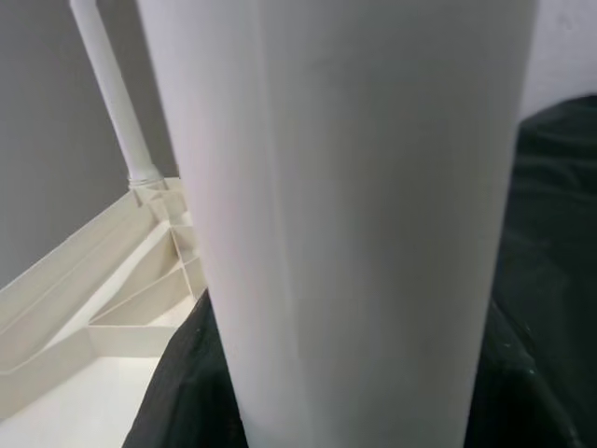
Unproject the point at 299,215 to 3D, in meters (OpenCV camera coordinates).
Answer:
(0.000, 0.000, 0.060)

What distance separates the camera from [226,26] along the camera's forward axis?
0.052m

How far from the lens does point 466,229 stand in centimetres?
6.4

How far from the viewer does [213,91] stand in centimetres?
5.7

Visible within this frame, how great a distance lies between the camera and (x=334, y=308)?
6.5cm

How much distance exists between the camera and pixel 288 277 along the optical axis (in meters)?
0.064

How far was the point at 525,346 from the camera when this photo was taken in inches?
2.67

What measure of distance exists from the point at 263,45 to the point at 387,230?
0.109 feet

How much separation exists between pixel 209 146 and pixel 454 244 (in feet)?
0.146

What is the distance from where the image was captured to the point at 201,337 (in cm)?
6.8

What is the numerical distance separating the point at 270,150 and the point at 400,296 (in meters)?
0.033

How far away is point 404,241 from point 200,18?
0.045m

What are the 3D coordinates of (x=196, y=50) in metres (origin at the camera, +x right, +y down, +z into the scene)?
(-0.015, -0.024, 0.055)

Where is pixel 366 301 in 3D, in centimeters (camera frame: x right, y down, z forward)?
(1.2, 1.4, 6.4)

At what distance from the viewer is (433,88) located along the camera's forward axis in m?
0.054

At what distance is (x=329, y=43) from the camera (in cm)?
5.1
